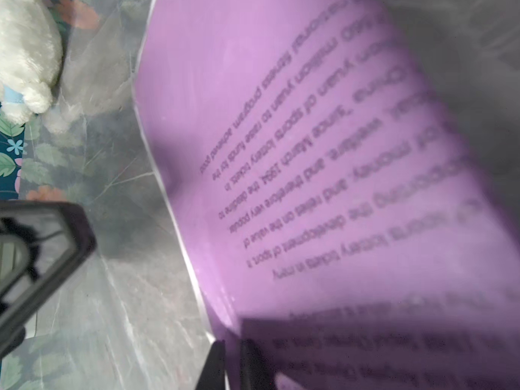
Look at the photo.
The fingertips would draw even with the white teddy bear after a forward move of 0.276 m.
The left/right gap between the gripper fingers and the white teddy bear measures 0.260 m to the left.
